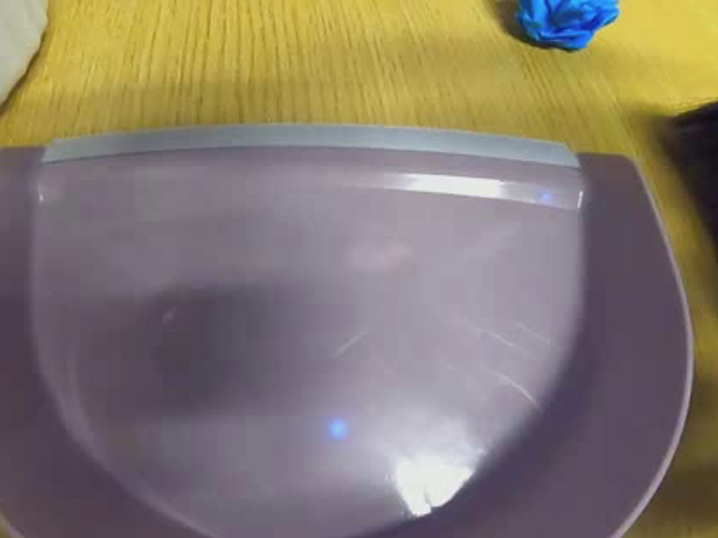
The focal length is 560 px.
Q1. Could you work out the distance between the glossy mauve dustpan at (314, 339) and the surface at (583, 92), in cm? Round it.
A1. 18 cm.

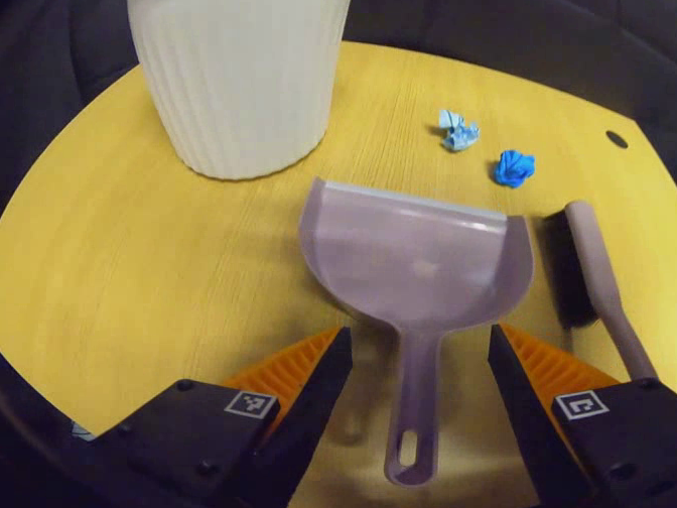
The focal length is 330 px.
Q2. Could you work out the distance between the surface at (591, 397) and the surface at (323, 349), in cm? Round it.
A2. 11 cm.

